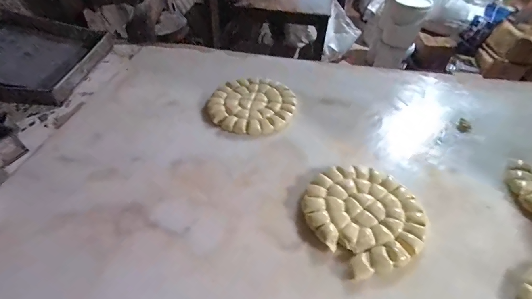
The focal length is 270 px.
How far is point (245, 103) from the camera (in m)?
0.916
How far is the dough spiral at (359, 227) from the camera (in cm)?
65.1
